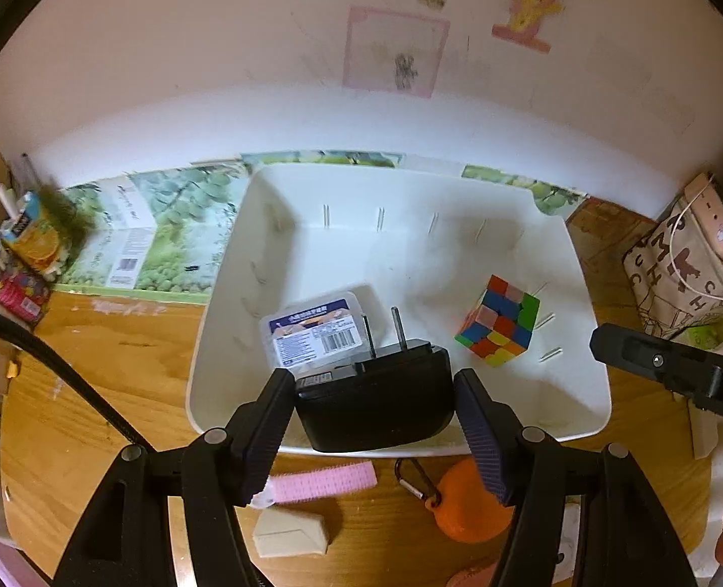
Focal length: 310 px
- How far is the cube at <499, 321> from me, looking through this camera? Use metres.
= 0.235
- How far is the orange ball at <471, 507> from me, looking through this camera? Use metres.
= 0.172
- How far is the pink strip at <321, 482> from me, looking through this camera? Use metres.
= 0.200
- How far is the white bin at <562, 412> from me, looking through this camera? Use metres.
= 0.223
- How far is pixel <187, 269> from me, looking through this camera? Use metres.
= 0.307
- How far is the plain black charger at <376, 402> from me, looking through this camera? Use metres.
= 0.101
